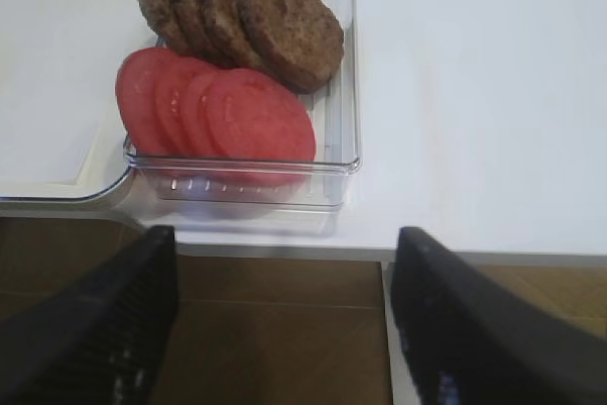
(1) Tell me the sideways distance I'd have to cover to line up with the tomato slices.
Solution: That's 4 centimetres left.
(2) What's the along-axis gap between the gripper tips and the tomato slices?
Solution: Roughly 17 centimetres.
